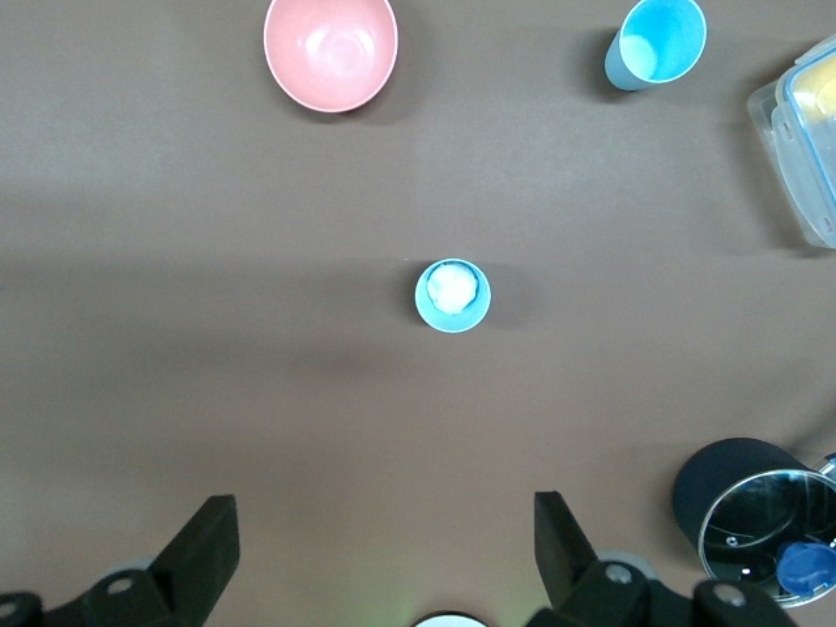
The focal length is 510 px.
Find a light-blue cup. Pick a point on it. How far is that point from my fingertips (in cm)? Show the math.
Where the fingertips would meet: at (387, 499), depth ≈ 16.4 cm
Light-blue cup: at (657, 46), depth ≈ 51.9 cm
Ahead = object depth − fingertip depth = 51.9 − 16.4 = 35.5 cm
Right of the fingertips ≈ 25.6 cm
Down from the fingertips ≈ -33.9 cm
Straight-line distance = √(ahead² + right² + down²) = √(35.5² + 25.6² + (-33.9)²) = 55.4 cm
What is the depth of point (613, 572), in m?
0.104
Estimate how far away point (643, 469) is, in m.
0.628
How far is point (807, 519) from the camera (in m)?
0.576
